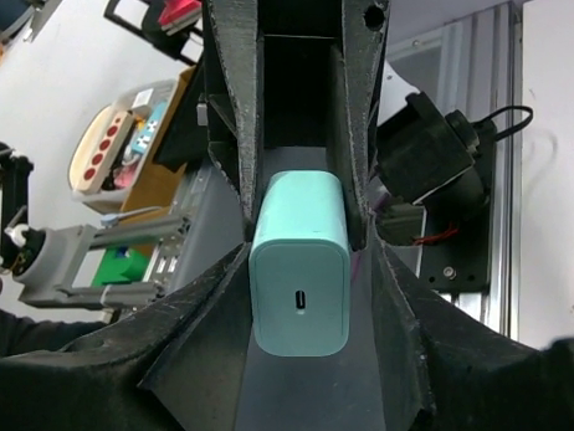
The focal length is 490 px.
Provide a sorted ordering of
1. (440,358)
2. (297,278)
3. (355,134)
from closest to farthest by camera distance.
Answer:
(440,358) → (297,278) → (355,134)

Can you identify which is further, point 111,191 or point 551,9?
point 111,191

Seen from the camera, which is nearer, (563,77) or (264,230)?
(264,230)

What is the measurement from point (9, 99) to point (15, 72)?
0.16m

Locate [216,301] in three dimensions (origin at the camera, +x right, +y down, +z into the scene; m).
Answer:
(-0.014, 0.017, 0.101)

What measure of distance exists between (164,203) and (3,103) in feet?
4.65

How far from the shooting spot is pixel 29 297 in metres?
0.98

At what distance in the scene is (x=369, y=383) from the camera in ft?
1.58

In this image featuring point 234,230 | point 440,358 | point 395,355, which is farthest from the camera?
point 234,230

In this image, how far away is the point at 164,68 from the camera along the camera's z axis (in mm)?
2042

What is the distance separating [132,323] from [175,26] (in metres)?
1.44

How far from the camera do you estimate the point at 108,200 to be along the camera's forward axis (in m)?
1.27

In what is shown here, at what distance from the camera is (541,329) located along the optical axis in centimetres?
39.9

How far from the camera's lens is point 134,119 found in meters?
1.37

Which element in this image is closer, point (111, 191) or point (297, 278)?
point (297, 278)

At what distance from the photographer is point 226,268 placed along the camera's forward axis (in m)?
0.12

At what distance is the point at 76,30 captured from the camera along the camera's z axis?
224.1cm

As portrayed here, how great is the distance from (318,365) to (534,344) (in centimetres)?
22.6

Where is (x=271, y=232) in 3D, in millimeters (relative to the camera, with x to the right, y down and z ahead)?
(-4, 5, 132)

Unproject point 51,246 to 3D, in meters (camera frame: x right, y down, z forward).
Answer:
(-0.435, 0.057, 0.946)

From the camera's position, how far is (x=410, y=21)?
0.67 metres

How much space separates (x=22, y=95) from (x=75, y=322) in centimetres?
128.6

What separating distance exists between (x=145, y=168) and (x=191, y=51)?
2.475 feet
